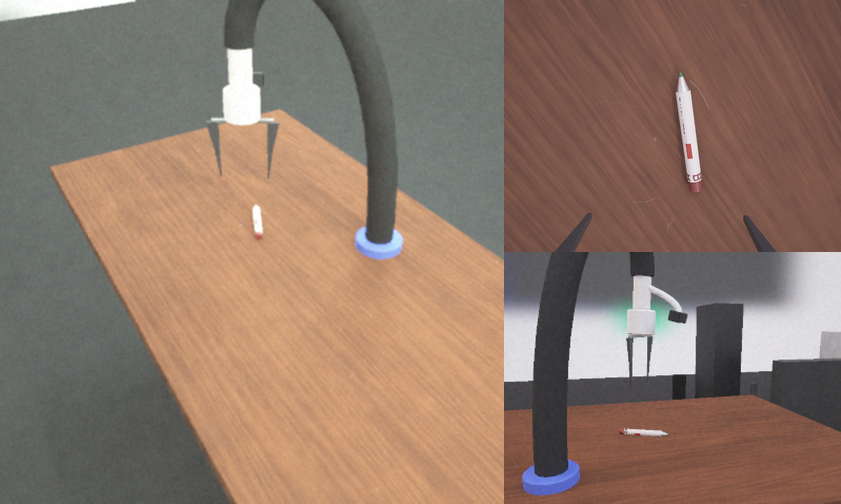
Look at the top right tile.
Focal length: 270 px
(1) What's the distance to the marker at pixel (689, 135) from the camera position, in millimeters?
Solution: 264
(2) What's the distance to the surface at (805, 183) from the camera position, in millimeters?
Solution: 294
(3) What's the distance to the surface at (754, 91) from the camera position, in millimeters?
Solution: 269
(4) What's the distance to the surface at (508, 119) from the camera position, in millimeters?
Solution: 272
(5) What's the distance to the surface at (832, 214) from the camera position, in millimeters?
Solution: 304
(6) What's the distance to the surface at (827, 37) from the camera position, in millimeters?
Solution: 257
